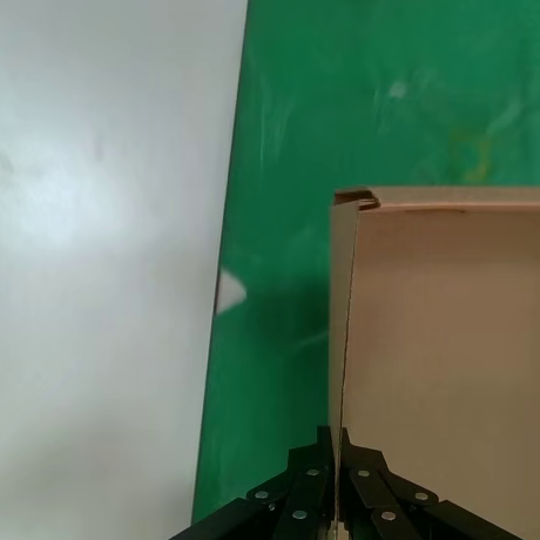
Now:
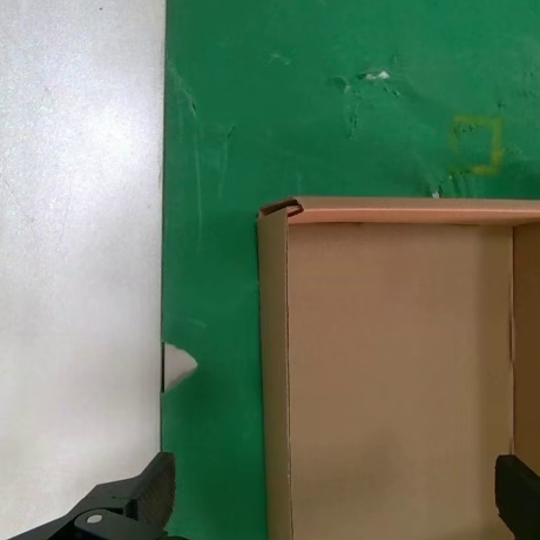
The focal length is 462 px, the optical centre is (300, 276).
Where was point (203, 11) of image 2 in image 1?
[274, 18]
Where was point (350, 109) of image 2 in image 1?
[376, 111]
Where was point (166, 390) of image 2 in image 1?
[218, 312]
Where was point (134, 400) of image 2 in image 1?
[190, 319]
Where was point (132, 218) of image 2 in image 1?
[205, 163]
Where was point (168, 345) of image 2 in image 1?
[224, 274]
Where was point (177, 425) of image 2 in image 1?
[225, 347]
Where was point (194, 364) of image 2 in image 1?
[245, 296]
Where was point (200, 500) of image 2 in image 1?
[237, 421]
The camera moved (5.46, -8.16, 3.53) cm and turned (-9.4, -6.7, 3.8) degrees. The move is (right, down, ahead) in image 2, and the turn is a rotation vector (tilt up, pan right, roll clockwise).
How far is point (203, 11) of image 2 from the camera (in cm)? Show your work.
Match in image 1: (274, 18)
Lens distortion: small
Corrected for the turn = (274, 18) rotated by (9.4, 6.7, -3.8) degrees = (307, -91)
Parallax in x = 307 − 203 = 104 px
Pixels from centre = 307 − 300 = 7 px
Depth = (focal length × move right − pixels from centre × move ahead) / parallax = (462 × 5.46 − 7 × 3.53) / 104 = (2522.52 − 24.71) / 104 = 2497.81 / 104 = 24.0 cm
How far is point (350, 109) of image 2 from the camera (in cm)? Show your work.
Match in image 1: (376, 111)
Lens distortion: small
Corrected for the turn = (376, 111) rotated by (9.4, 6.7, -3.8) degrees = (426, 6)
Parallax in y = 6 − 109 = -103 px
Pixels from centre = 6 − 276 = -270 px
Depth = (focal length × move down − pixels from centre × move ahead) / parallax = (462 × (-8.16) − (-270) × 3.53) / (-103) = (-3769.92 − (-953.1)) / (-103) = -2816.82 / (-103) = 27.3 cm
